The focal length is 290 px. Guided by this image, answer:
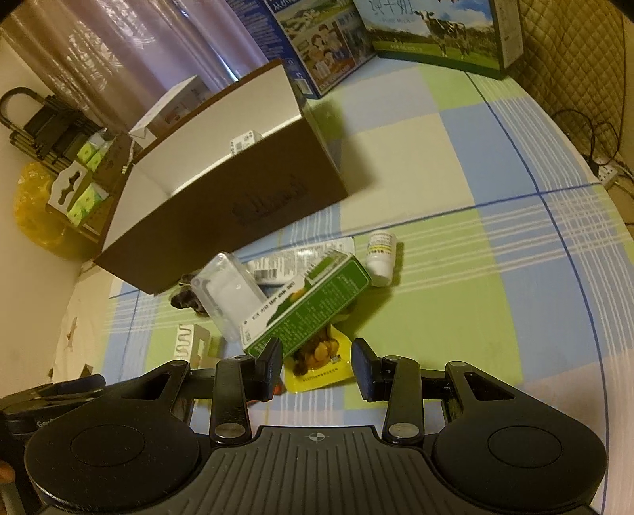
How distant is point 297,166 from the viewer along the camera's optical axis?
11.24 inches

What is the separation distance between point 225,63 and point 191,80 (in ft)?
2.910

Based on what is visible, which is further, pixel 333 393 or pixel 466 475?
pixel 333 393

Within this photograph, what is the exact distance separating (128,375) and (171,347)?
0.109m

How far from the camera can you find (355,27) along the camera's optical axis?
1.374ft

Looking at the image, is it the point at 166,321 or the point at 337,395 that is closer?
the point at 337,395

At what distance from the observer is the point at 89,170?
1.153 metres

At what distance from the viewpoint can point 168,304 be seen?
39.6 cm

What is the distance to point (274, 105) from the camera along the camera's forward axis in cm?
44.0

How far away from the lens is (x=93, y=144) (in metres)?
1.057

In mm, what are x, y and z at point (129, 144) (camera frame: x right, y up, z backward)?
(-925, 642, -1150)

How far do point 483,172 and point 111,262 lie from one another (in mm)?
474

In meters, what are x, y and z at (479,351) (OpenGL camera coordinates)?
(0.127, -0.060, -0.202)

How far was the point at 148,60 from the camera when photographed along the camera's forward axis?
1076 mm

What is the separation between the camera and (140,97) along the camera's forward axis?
1268mm

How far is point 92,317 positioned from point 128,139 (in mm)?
876

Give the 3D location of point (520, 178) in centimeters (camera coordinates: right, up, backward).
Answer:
(21.4, 10.1, -24.7)

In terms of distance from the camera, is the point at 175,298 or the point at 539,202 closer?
the point at 539,202

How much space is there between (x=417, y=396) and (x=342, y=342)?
0.533ft

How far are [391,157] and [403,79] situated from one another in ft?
0.683

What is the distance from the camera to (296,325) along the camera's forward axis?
0.742ft

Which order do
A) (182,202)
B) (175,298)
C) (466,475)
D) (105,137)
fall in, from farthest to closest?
(105,137)
(175,298)
(182,202)
(466,475)

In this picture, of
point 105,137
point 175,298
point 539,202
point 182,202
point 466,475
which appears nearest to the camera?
point 466,475
